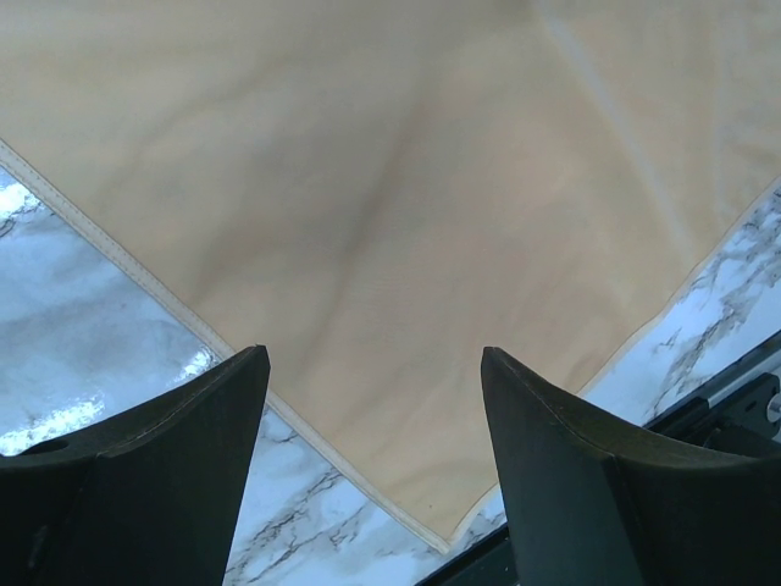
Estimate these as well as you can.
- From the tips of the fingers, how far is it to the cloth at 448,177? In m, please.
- Estimated at 0.156 meters.
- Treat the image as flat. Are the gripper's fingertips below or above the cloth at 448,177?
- In the image, the gripper's fingertips are below the cloth at 448,177.
